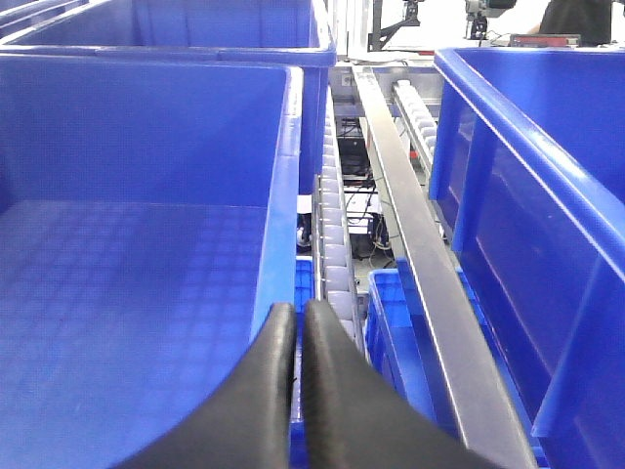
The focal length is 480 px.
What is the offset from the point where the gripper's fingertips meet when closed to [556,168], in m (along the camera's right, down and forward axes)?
(0.135, -0.054, 0.137)

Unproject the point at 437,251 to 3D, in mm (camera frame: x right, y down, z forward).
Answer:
(116, 33, 413)

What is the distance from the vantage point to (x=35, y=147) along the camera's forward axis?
0.497 m

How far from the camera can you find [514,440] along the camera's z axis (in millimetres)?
256

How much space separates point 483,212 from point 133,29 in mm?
743

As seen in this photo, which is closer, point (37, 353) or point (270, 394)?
point (270, 394)

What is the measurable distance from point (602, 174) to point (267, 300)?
20.44 inches

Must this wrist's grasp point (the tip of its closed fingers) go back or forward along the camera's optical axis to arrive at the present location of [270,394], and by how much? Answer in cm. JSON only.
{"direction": "back", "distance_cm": 4.4}

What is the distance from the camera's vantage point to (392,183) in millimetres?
523

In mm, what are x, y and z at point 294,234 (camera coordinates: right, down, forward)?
(-4, 11, 234)

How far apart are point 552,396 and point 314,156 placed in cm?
38.4

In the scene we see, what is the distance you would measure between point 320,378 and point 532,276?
27.6cm

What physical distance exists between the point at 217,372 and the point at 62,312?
147mm

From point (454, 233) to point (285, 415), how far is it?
1.306ft

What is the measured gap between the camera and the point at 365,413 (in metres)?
0.071

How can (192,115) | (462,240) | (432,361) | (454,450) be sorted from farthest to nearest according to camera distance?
(192,115) > (462,240) > (432,361) > (454,450)

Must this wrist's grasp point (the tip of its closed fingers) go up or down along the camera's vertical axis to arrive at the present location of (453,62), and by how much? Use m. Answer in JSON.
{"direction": "up", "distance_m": 0.168}

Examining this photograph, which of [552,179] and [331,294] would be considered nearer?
[552,179]

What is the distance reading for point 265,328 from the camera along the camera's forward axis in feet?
0.327

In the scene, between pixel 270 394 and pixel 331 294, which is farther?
pixel 331 294

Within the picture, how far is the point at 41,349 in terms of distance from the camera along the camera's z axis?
1.169ft

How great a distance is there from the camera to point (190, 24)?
0.888 m

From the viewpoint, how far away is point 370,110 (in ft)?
2.543

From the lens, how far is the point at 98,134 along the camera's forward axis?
0.491 meters

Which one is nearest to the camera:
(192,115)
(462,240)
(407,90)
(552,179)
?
(552,179)

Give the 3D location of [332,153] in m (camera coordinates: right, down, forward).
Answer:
(0.047, -0.090, 0.731)

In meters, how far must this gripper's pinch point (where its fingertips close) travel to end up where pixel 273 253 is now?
0.107
